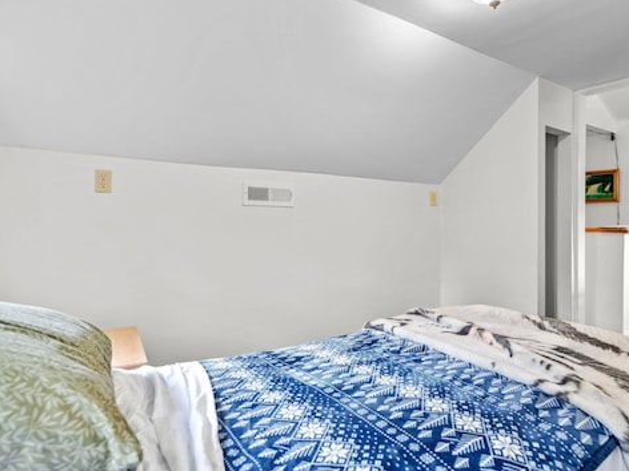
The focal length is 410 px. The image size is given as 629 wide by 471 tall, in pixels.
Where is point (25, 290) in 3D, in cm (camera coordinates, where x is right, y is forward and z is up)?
(-142, 215, -27)

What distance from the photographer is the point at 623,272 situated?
3592 millimetres

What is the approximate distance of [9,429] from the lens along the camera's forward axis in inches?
27.2

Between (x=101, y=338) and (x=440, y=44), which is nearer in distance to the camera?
(x=101, y=338)

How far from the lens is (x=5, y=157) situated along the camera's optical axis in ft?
6.88

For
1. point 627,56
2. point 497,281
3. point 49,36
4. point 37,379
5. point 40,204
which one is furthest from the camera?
point 497,281

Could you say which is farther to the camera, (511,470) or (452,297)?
(452,297)

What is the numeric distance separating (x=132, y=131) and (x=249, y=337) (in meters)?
1.46

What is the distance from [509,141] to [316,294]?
78.1 inches

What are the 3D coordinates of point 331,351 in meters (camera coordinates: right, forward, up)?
(0.07, 1.67, -0.47)

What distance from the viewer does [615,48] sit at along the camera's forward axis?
8.26 feet

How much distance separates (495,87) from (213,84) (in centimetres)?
207

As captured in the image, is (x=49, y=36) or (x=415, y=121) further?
(x=415, y=121)

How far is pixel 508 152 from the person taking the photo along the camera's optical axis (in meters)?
3.25

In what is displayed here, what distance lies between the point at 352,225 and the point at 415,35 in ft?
4.71

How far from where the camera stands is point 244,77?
7.42 ft

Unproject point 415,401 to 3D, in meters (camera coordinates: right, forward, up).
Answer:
(0.29, 1.18, -0.48)

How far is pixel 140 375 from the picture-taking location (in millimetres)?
1389

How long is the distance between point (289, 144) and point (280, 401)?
1.88 m

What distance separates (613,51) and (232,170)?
103 inches

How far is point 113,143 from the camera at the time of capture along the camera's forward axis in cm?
228

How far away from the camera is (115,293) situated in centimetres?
235

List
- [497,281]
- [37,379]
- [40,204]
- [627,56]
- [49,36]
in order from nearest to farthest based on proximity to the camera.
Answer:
[37,379], [49,36], [40,204], [627,56], [497,281]
